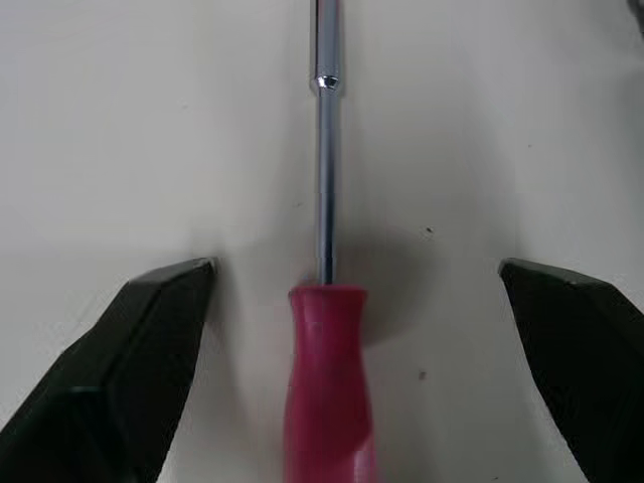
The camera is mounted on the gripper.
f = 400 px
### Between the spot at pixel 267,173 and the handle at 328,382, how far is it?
2.2 inches

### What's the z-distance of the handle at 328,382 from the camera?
3.3 inches

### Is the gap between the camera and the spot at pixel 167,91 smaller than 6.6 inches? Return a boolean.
true

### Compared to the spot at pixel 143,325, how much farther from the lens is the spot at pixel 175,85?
1.7 inches

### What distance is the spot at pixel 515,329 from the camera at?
4.1 inches

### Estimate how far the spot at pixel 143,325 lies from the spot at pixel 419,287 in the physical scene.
2.7 inches

